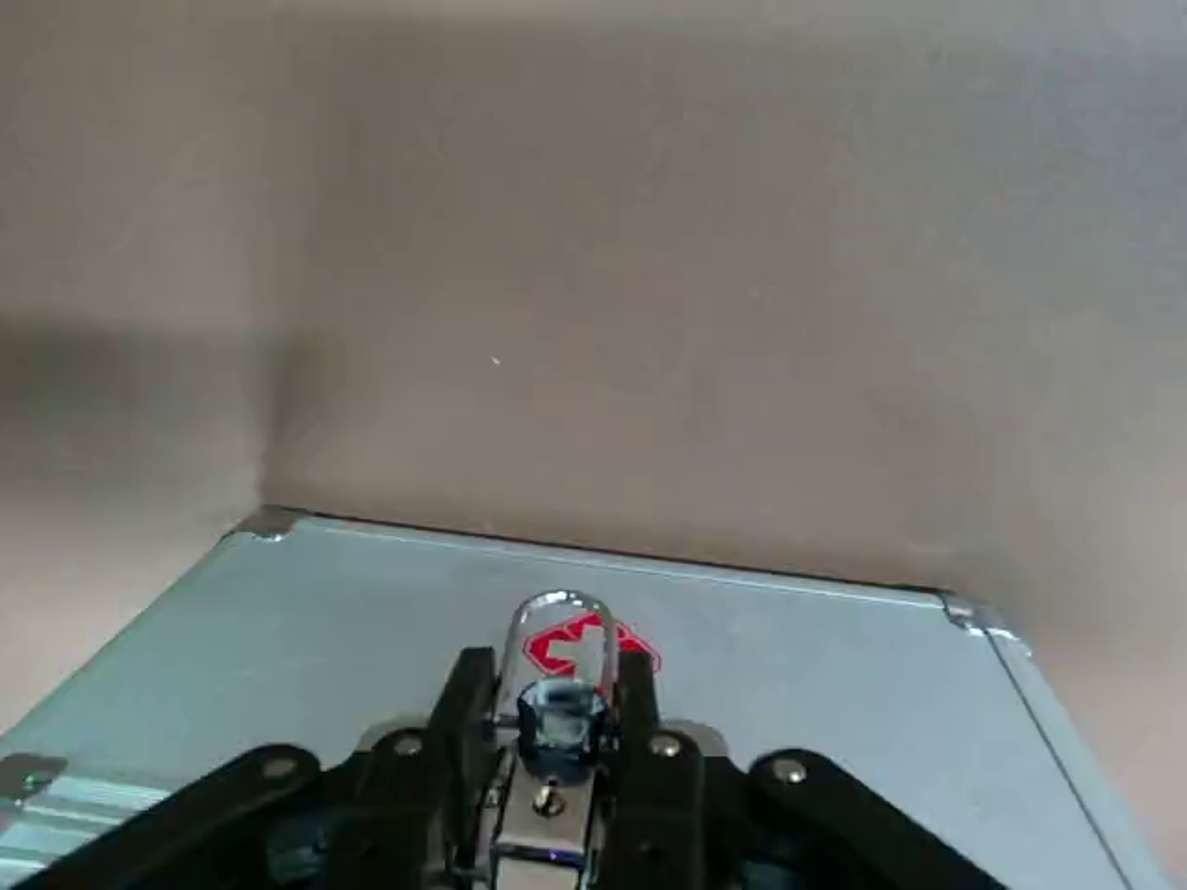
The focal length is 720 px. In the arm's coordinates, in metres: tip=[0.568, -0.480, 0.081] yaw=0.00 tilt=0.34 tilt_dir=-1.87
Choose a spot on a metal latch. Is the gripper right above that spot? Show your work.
Metal latch: pixel (561, 714)
Spot straight below the gripper: (558, 688)
Gap right in the image ≈ 0.004 m
Gap up in the image ≈ 0.013 m (measured in the arm's xy plane; from this camera angle, the point appears below the landing spot)
Image right, in the arm's axes = (cos(yaw), sin(yaw)) = (cos(0.00), sin(0.00)) = (1.000, 0.000)
Image up, in the arm's axes = (-sin(yaw), cos(yaw)) = (0.000, 1.000)
Move = gap right × image right + gap up × image up = 0.004 × (1.000, 0.000) + 0.013 × (0.000, 1.000) = (0.004, 0.013) m
New position = tip + move = (0.568, -0.480) + (0.004, 0.013) = (0.572, -0.467) m
Length of the move = √(0.004² + 0.013²) = 0.014 m
Lined up (within 0.02 m)? 0.014 < 0.02, so yes
